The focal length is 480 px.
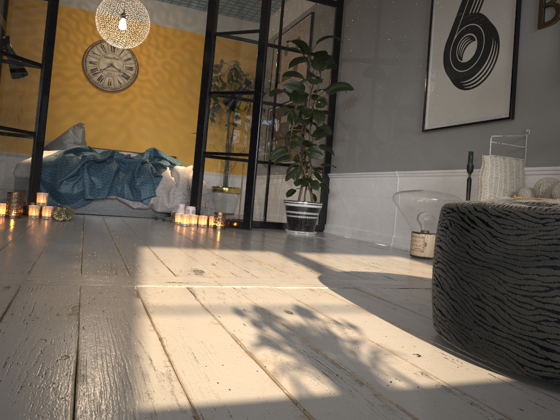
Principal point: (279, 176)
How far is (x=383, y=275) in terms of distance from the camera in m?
2.18

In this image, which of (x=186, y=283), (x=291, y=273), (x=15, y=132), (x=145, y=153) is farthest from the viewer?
(x=145, y=153)

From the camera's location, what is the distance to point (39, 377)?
0.76m

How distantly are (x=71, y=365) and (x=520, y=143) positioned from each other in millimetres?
2692

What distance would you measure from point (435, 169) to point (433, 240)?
63cm

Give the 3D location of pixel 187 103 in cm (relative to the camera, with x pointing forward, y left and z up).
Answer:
(709, 135, 108)

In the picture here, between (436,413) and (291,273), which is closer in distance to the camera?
(436,413)

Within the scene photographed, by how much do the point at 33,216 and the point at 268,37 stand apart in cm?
240

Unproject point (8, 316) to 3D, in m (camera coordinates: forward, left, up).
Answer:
(1.07, 0.60, -0.31)

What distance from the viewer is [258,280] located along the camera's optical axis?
5.86ft

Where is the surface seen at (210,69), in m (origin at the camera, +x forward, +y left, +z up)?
(4.47, 0.64, 0.99)

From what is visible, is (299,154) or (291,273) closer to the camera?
(291,273)

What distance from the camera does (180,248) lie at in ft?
8.41

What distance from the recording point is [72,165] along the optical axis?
4530 mm

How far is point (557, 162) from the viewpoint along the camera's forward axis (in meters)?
2.57

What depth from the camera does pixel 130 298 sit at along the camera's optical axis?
52.6 inches

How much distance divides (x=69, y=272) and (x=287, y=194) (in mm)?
2916

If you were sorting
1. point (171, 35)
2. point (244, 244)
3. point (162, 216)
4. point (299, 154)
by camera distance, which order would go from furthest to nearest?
1. point (171, 35)
2. point (162, 216)
3. point (299, 154)
4. point (244, 244)

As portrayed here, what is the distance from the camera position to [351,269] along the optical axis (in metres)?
2.28

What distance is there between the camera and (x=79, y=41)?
6.55 metres

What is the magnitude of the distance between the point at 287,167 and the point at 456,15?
210 cm

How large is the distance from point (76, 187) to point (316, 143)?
7.64ft

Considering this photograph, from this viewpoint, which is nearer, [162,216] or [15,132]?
[15,132]
